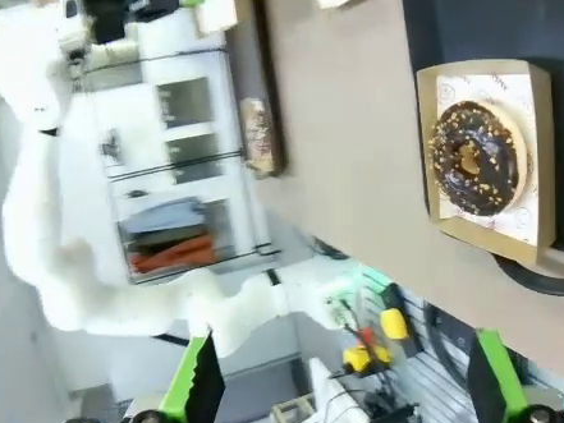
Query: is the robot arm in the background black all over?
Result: No, it's mostly white.
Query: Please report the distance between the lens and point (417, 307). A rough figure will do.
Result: 816 millimeters.
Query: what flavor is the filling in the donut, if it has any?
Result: Can't tell from the photo what's inside the donut, or whether it's filled at all.
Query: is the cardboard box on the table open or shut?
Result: The cardboard box is open at the top.
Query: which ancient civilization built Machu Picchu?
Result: The Inca built Machu Picchu in the 15th century.
